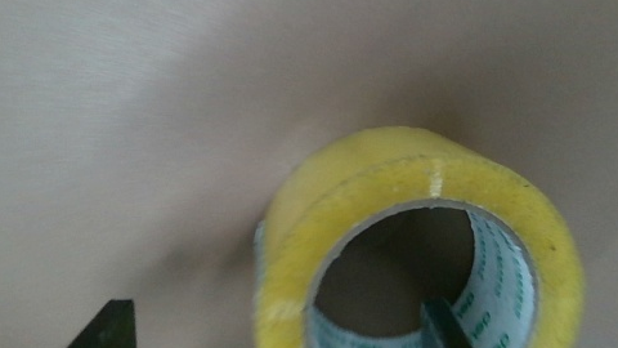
Q: wrist camera: gripper needs up or down to point at the tape at x=410, y=175? Answer in a sentence.
A: Move the hand up.
Q: Check: the tape at x=410, y=175 lies to the left of the end effector? Reply YES or NO.
A: NO
